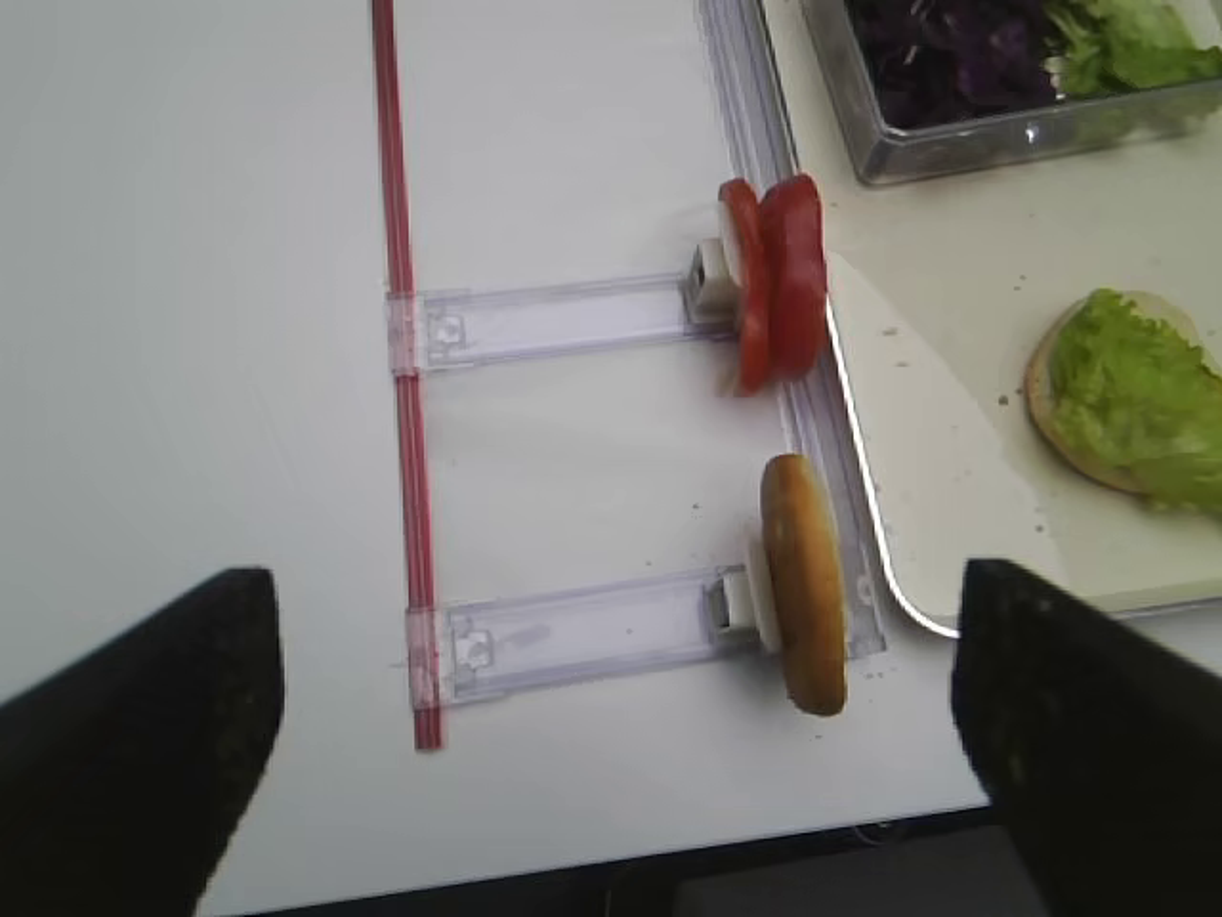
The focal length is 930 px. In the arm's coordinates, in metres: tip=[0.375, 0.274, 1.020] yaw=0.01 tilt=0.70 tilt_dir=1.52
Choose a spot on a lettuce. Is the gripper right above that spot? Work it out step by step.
Lettuce: pixel (1138, 396)
Spot straight below the gripper: (581, 697)
Error right in the picture ≈ 0.222 m
Error up in the picture ≈ 0.113 m
Picture right, in the arm's axes = (cos(yaw), sin(yaw)) = (cos(0.01), sin(0.01)) = (1.000, 0.010)
Picture up, in the arm's axes = (-sin(yaw), cos(yaw)) = (-0.010, 1.000)
Move = error right × picture right + error up × picture up = 0.222 × (1.000, 0.010) + 0.113 × (-0.010, 1.000) = (0.221, 0.115) m
Target = tip + move = (0.375, 0.274) + (0.221, 0.115) = (0.596, 0.389) m
Distance to move = √(0.221² + 0.115²) = 0.249 m
Lined up (within 0.02 m)? 0.249 ≥ 0.02, so no
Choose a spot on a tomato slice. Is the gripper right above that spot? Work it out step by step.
Tomato slice: pixel (791, 211)
Spot straight below the gripper: (581, 697)
Error right in the picture ≈ 0.081 m
Error up in the picture ≈ 0.179 m
Picture right, in the arm's axes = (cos(yaw), sin(yaw)) = (cos(0.01), sin(0.01)) = (1.000, 0.010)
Picture up, in the arm's axes = (-sin(yaw), cos(yaw)) = (-0.010, 1.000)
Move = error right × picture right + error up × picture up = 0.081 × (1.000, 0.010) + 0.179 × (-0.010, 1.000) = (0.079, 0.180) m
Target = tip + move = (0.375, 0.274) + (0.079, 0.180) = (0.454, 0.454) m
Distance to move = √(0.079² + 0.180²) = 0.197 m
Lined up (within 0.02 m)? 0.197 ≥ 0.02, so no
